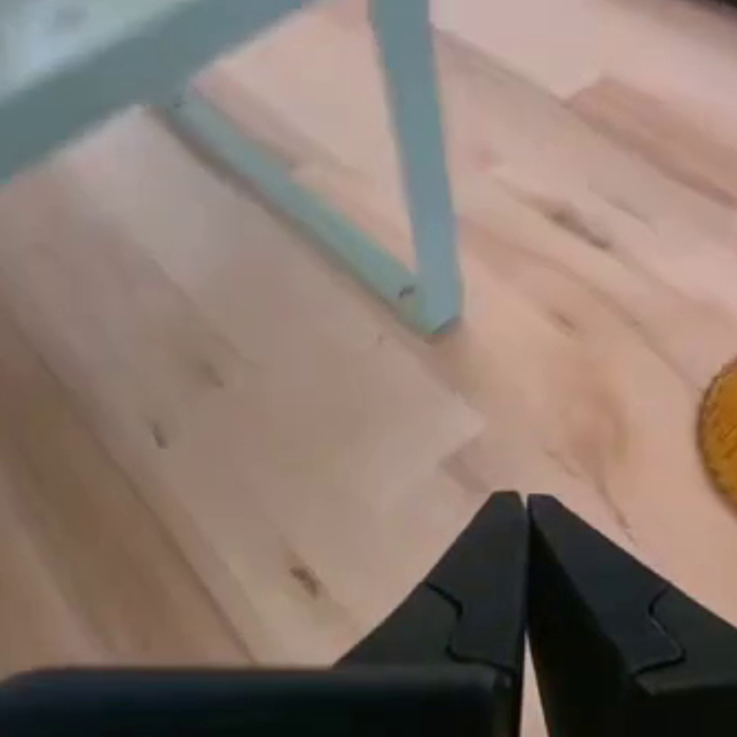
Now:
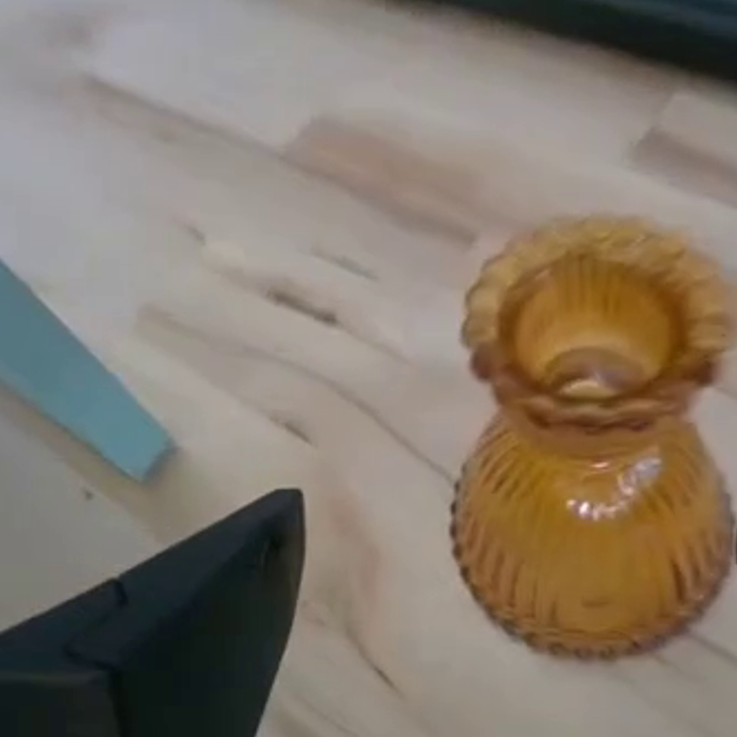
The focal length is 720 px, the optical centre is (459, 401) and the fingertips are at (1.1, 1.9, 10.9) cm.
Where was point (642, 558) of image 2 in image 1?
out of view
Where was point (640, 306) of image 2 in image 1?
out of view
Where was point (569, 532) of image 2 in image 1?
out of view
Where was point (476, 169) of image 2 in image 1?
out of view
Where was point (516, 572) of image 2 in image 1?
out of view
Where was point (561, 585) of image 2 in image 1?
out of view
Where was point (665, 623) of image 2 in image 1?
out of view
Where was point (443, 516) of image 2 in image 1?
[688, 414]
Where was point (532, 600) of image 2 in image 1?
out of view
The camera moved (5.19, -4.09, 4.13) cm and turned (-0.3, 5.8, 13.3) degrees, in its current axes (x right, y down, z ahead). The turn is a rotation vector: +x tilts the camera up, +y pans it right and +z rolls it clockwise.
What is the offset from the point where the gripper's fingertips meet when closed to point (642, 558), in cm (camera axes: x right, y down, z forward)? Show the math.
Match in image 1: out of view, so can't triangulate
Estimated depth ≈ 14.8 cm
Right of the camera = (x - centre x) * depth / focal length = (642 - 459) * 14.8 / 720 = 3.8 cm
Down from the camera = (y - centre y) * depth / focal length = (558 - 401) * 14.8 / 720 = 3.2 cm
From the fingertips = (right, down, depth) - fingertips = (3.8, 3.2, 14.8) - (1.1, 1.9, 10.9) = (2.7, 1.3, 3.9) cm
Would closing now pinch that exact spot? no
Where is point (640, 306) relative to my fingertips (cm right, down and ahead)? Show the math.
Match in image 1: out of view, so can't triangulate
Estimated depth ≈ 10.9 cm
Right of the camera = (x - centre x) * depth / focal length = (640 - 459) * 10.9 / 720 = 2.7 cm
Down from the camera = (y - centre y) * depth / focal length = (306 - 401) * 10.9 / 720 = -1.4 cm
From the fingertips = (right, down, depth) - fingertips = (2.7, -1.4, 10.9) - (1.1, 1.9, 10.9) = (1.6, -3.3, 0.0) cm
Would closing now pinch that exact spot? no
